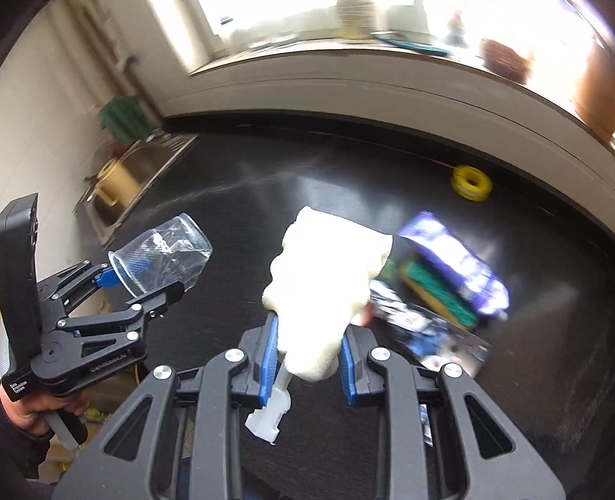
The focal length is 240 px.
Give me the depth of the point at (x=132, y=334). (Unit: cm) 10.6 cm
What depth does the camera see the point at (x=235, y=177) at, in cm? 42.0 cm
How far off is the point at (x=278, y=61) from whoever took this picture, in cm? 33.5 cm
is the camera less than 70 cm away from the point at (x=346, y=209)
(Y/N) Y
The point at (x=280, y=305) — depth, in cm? 11.9 cm
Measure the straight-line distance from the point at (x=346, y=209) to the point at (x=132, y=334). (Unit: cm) 29.1 cm
